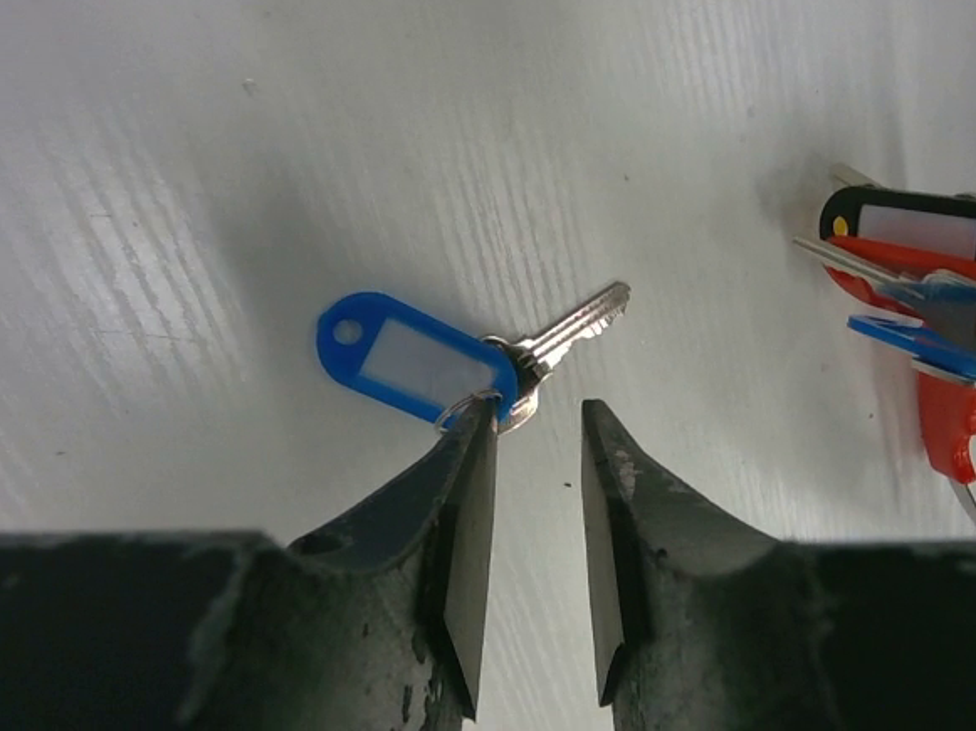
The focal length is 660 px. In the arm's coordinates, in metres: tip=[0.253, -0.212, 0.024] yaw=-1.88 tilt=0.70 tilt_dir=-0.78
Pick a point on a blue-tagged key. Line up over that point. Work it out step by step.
Blue-tagged key: pixel (388, 352)
Going straight down, the gripper lands at: (517, 392)
Gap right in the picture ≈ -0.030 m
Gap up in the picture ≈ 0.015 m
Picture right, in the arm's axes = (cos(yaw), sin(yaw)) = (cos(-1.88), sin(-1.88)) = (-0.304, -0.953)
Picture up, in the arm's axes = (-sin(yaw), cos(yaw)) = (0.953, -0.304)
Move = gap right × picture right + gap up × picture up = -0.030 × (-0.304, -0.953) + 0.015 × (0.953, -0.304) = (0.023, 0.024) m
Target = tip + move = (0.253, -0.212) + (0.023, 0.024) = (0.276, -0.188) m
Length of the move = √(0.023² + 0.024²) = 0.033 m
Already lined up (within 0.02 m)? 0.033 ≥ 0.02, so no
